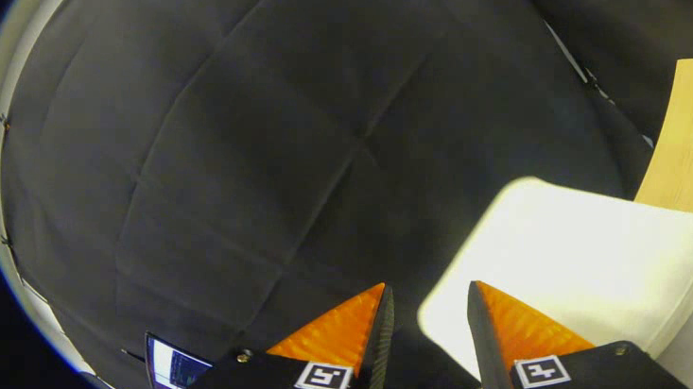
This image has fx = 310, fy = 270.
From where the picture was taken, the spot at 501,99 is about 58 centimeters away.
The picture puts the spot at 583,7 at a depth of 40 centimeters.
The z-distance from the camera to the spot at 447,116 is 58 centimeters.
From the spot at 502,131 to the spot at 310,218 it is 46 centimeters.
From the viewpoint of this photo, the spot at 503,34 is 53 centimeters away.
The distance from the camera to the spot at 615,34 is 40 centimeters.
